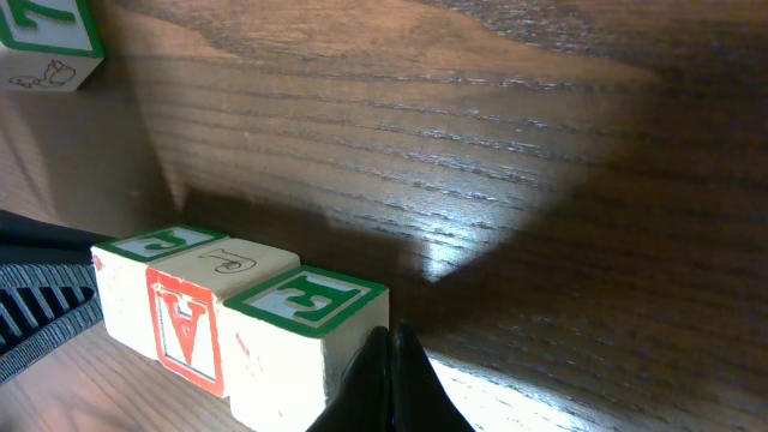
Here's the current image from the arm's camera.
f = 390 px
(1) Where does the green-marked cube at <48, 42> lie vertically with respect to the gripper's line of approach, according to the wrist camera?
Solution: Estimate: 0.070m up.
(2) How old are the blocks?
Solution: Can't tell from the photo.
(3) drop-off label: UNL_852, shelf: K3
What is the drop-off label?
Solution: UNL_852
(4) Check whether the green-marked cube at <48, 42> lies right of the TCP.
Solution: no
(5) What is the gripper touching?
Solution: A row of letter blocks.
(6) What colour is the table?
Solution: The table is brown.
